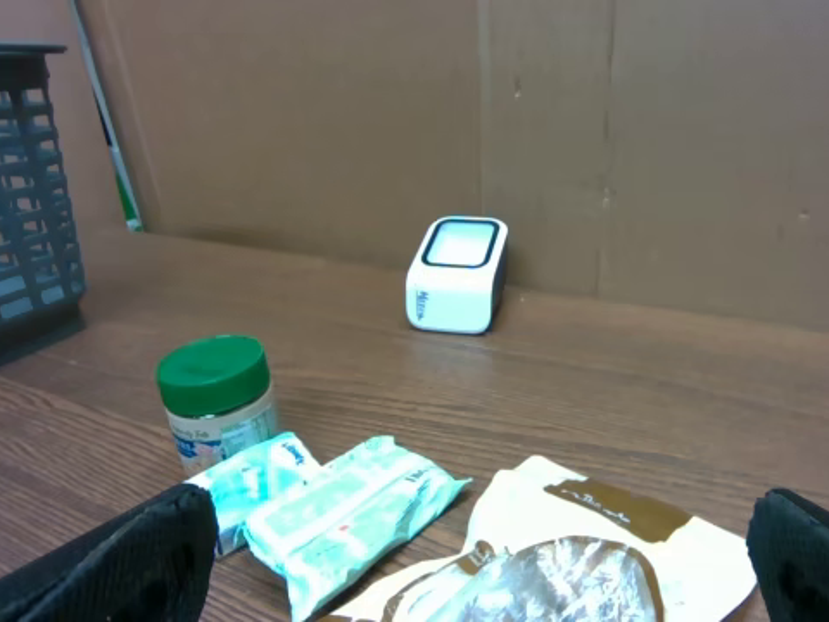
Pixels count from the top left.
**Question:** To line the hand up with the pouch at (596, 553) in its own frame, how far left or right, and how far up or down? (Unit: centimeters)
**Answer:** Right by 5.4 cm and down by 15.7 cm.

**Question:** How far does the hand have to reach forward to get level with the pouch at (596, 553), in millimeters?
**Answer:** 133 mm.

